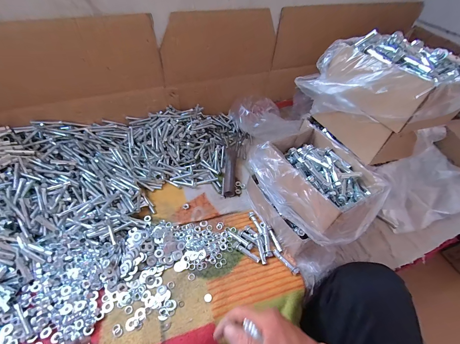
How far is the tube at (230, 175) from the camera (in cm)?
55.1
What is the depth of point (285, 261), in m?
0.416
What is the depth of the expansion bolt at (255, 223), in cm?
46.9
